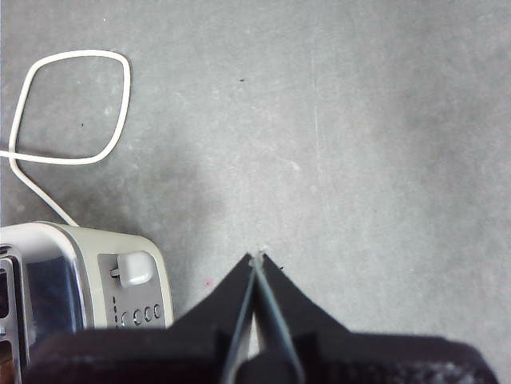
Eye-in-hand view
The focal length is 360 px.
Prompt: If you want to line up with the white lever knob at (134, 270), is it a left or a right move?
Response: Left

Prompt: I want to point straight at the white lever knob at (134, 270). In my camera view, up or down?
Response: Down

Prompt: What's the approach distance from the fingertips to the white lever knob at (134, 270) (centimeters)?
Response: 14.9 cm

